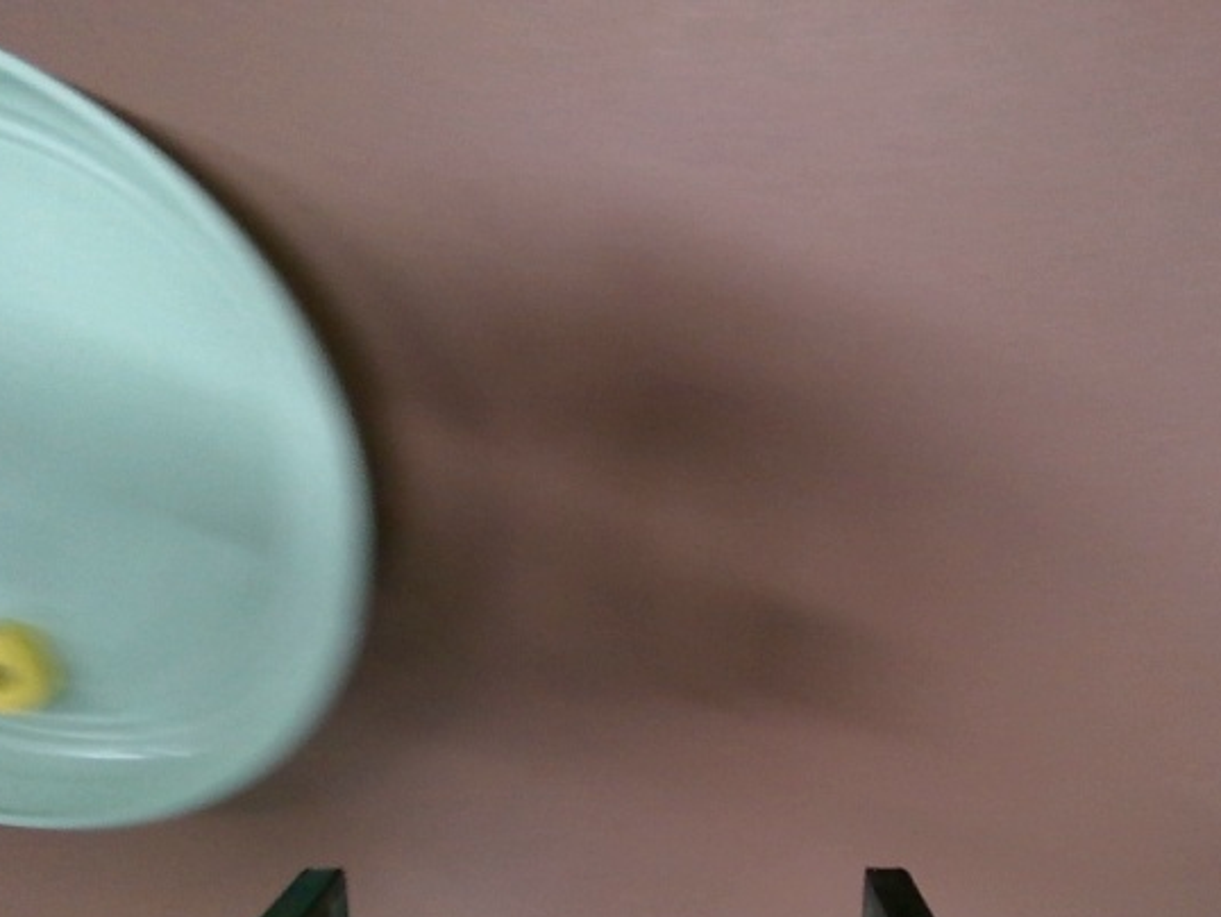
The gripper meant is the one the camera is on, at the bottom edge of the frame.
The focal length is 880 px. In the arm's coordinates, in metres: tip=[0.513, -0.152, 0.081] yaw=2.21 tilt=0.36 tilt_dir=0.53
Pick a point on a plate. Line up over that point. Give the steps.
Plate: at (148, 486)
Going straight down, the gripper lands at: (637, 639)
Gap right in the picture: about -0.126 m
Gap up in the picture: about 0.046 m
Picture right, in the arm's axes = (cos(yaw), sin(yaw)) = (cos(2.21), sin(2.21)) = (-0.597, 0.803)
Picture up, in the arm's axes = (-sin(yaw), cos(yaw)) = (-0.803, -0.597)
Move = gap right * picture right + gap up * picture up = -0.126 * (-0.597, 0.803) + 0.046 * (-0.803, -0.597) = (0.038, -0.129) m
Target = tip + move = (0.513, -0.152) + (0.038, -0.129) = (0.551, -0.281) m
Length of the move = sqrt(0.038^2 + (-0.129)^2) = 0.134 m
Lined up to begin with (within 0.02 m)? 0.134 >= 0.02, so no
